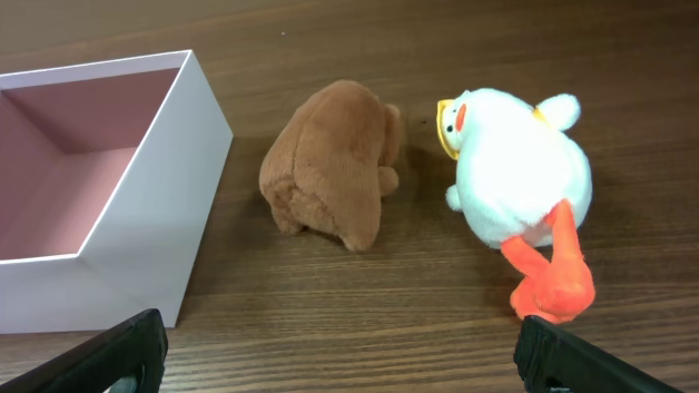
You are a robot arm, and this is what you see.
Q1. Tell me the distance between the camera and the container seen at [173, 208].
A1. 24.2 centimeters

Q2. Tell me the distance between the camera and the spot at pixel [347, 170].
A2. 21.7 centimeters

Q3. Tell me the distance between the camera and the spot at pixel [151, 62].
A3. 29.0 centimeters

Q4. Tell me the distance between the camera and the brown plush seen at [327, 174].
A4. 21.1 centimeters

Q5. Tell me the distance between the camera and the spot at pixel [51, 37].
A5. 57.8 centimeters

